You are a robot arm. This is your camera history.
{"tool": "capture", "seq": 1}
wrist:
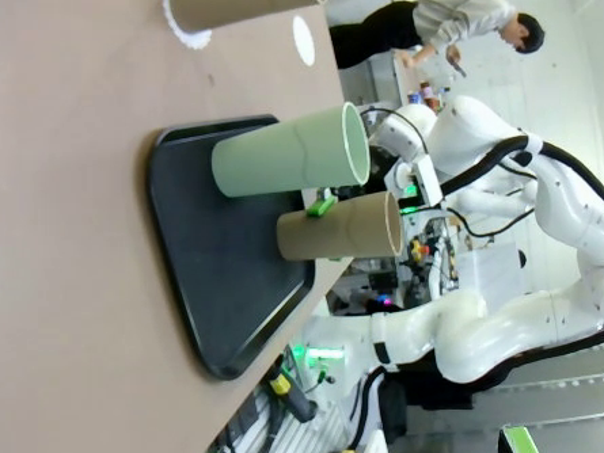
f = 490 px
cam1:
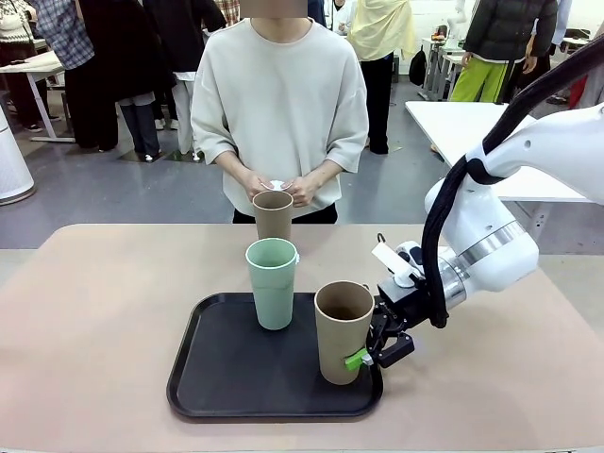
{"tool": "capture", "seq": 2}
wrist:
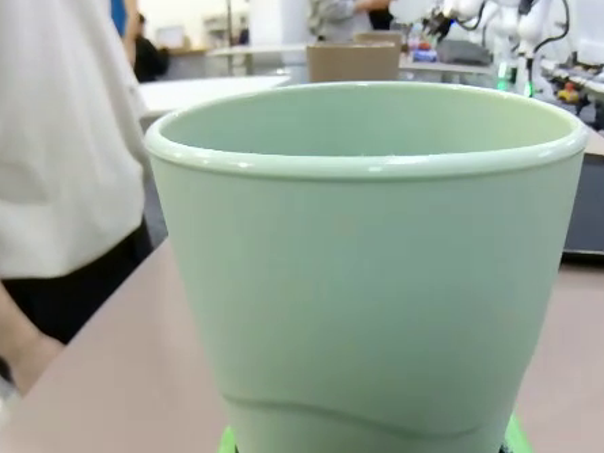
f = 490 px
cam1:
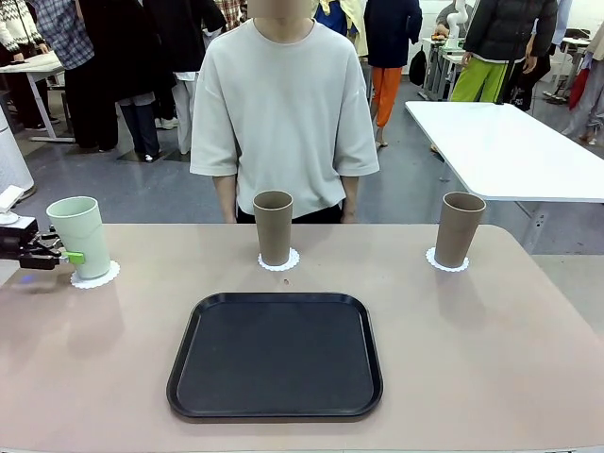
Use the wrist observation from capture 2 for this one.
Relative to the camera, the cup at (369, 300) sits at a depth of 6.2 cm.
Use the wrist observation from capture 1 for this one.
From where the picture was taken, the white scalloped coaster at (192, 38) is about 53.6 cm away.
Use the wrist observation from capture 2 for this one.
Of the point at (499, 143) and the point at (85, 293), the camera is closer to the point at (499, 143).
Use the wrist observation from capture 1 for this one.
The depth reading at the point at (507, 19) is 228.9 cm.
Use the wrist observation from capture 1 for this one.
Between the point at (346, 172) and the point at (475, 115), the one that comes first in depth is the point at (346, 172).
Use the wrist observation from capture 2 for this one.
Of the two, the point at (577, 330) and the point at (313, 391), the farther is the point at (577, 330).
